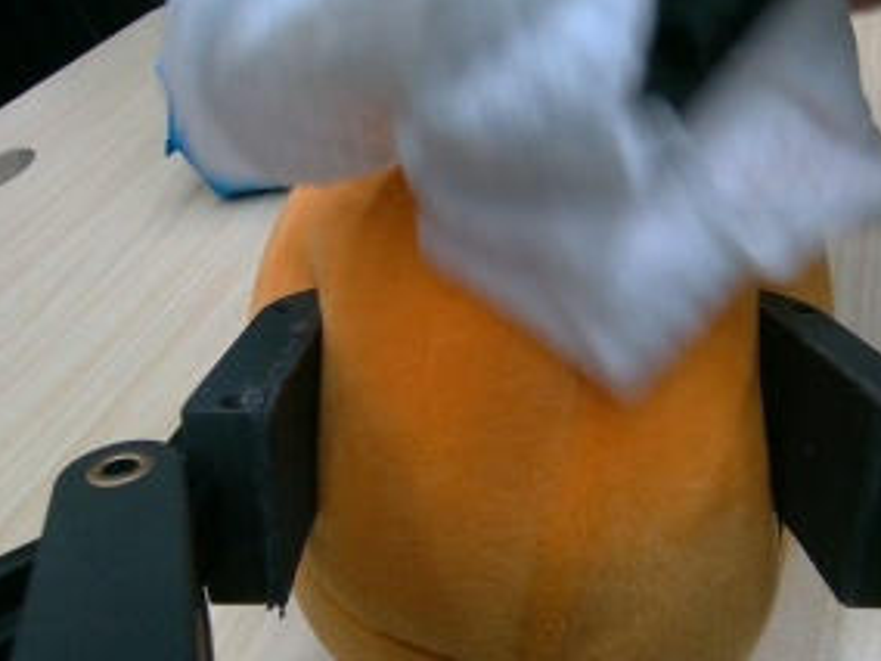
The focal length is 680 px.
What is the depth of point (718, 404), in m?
0.079
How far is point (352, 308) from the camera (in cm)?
8.2
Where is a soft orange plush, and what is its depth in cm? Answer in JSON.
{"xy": [544, 529], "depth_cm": 7.3}
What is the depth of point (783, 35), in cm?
7.4
